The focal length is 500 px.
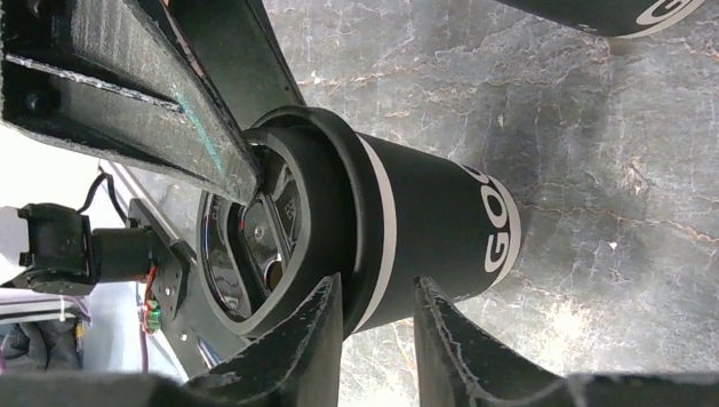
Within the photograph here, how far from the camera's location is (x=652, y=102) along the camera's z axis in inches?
7.34

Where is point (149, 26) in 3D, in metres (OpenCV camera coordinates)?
(-0.060, -0.050, 0.146)

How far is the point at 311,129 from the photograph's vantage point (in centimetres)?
15.6

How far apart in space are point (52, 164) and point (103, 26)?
758mm

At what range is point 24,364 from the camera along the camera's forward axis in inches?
32.32

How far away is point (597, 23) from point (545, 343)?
134 mm

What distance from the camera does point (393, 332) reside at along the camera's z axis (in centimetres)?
29.0

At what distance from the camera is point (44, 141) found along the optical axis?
0.525ft

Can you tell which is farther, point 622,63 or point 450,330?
point 622,63

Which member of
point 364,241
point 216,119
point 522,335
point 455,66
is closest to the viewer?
point 364,241

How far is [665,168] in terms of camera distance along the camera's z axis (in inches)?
7.13

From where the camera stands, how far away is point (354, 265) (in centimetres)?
13.8

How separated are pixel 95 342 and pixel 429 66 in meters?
0.788

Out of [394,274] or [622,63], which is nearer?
[394,274]

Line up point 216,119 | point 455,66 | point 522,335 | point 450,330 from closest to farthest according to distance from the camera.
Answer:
point 450,330, point 216,119, point 522,335, point 455,66

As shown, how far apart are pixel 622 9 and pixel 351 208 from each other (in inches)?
4.27

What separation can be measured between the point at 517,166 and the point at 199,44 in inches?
5.86

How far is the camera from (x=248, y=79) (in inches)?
8.14

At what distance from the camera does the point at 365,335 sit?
1.017 ft

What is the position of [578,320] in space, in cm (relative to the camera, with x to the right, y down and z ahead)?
(9.4, 5.0, 20.4)

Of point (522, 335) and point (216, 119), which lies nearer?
point (216, 119)

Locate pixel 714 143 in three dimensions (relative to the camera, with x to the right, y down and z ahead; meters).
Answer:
(0.126, -0.021, 0.170)

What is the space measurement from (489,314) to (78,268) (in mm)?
440
